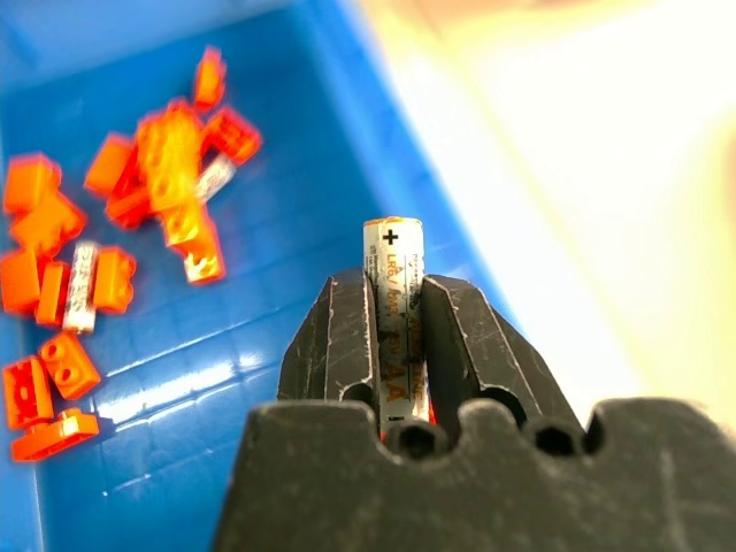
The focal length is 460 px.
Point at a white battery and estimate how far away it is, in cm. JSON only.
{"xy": [81, 313], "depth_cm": 21.9}
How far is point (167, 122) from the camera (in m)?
0.241
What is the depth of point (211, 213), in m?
0.241
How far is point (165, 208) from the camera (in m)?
0.215
